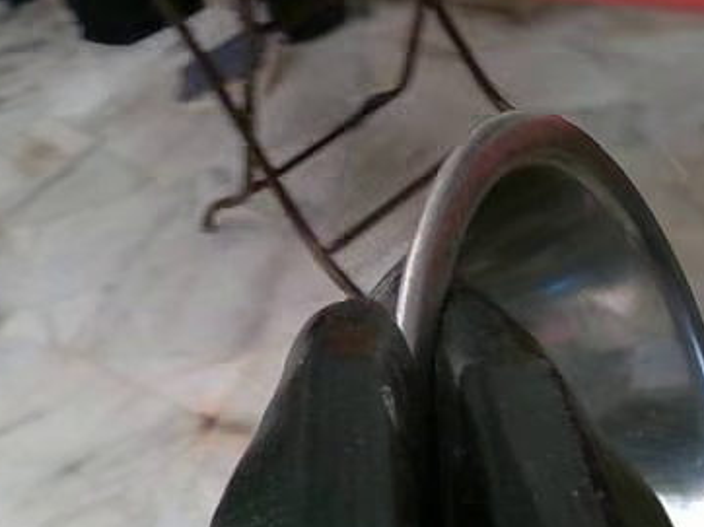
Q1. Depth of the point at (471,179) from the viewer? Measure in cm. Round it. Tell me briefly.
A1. 10 centimetres, roughly.

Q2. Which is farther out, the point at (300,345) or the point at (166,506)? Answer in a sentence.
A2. The farther one is the point at (166,506).

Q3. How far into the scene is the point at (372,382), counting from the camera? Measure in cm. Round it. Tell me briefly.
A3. Roughly 7 centimetres.

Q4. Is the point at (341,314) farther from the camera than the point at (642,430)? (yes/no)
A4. No

